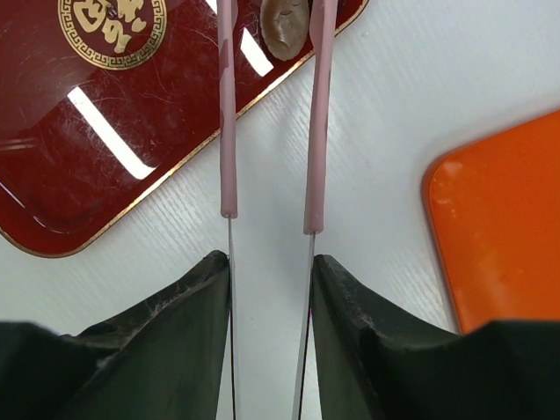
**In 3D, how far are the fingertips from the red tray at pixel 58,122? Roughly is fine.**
145 millimetres

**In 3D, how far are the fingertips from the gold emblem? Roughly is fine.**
146 millimetres

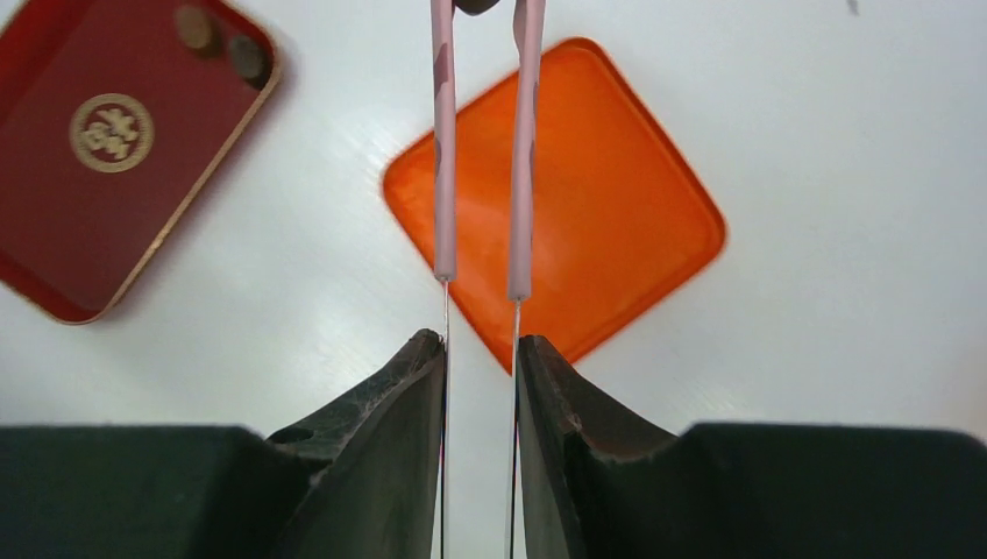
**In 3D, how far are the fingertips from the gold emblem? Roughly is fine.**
350 millimetres

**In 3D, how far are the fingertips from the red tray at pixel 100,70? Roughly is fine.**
372 millimetres

